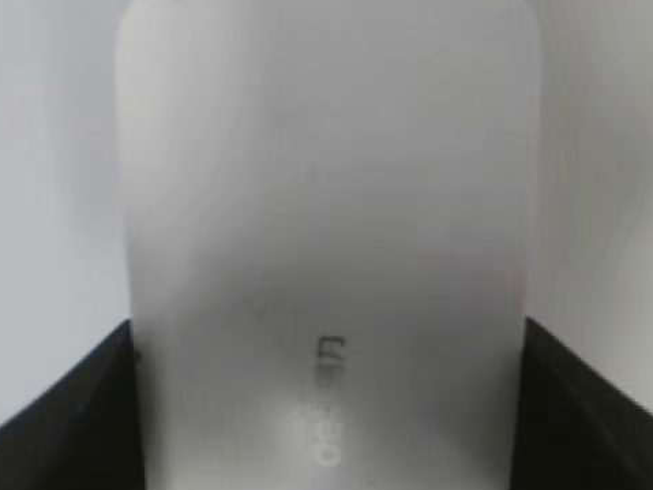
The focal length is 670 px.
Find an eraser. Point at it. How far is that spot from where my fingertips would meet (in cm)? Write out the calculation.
Where the fingertips would meet: at (326, 364), depth ≈ 12.1 cm
Eraser: at (326, 276), depth ≈ 10.4 cm
Forward = object depth − fingertip depth = 10.4 − 12.1 = -1.7 cm
Right of the fingertips ≈ 0.0 cm
Down from the fingertips ≈ -1.7 cm
Straight-line distance = √(forward² + right² + down²) = √((-1.7)² + 0.0² + (-1.7)²) = 2.4 cm
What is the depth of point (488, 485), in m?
0.11
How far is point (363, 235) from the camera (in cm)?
10.3
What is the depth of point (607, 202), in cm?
18.0
